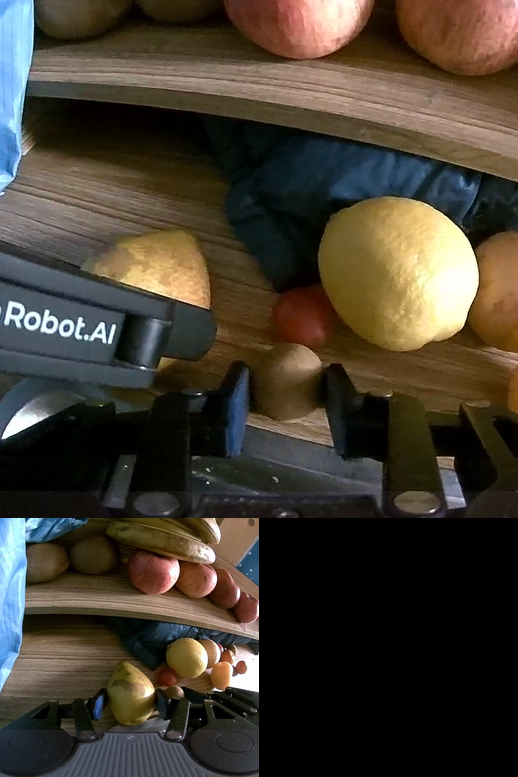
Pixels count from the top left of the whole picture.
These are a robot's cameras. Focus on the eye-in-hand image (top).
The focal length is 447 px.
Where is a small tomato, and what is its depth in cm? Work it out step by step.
Location: (303, 316)
Edge pixels: (273, 308), (337, 321)
Apparent span = √((337 - 273)² + (321 - 308)²) = 65 px
True span ≈ 2.5 cm
Distance = focal length · true span / apparent span = 447 · 2.5 / 65 = 17.2 cm
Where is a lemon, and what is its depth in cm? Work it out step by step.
Location: (397, 270)
Edge pixels: (373, 198), (424, 345)
Apparent span = √((424 - 373)² + (345 - 198)²) = 156 px
True span ≈ 5.6 cm
Distance = focal length · true span / apparent span = 447 · 5.6 / 156 = 16.0 cm
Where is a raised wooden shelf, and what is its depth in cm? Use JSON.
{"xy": [341, 93], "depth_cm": 16.7}
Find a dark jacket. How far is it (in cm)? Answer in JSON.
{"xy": [288, 190], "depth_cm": 18.6}
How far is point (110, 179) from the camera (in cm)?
23.9
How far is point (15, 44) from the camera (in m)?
0.18
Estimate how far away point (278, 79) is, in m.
0.17
